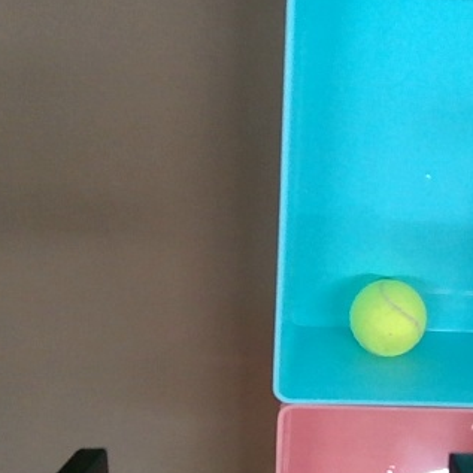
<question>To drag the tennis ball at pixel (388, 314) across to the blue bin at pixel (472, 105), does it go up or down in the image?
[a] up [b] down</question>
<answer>a</answer>
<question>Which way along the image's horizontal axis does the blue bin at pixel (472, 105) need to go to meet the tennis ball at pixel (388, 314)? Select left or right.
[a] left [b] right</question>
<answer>a</answer>
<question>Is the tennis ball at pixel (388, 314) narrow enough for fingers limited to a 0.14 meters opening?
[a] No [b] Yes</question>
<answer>b</answer>
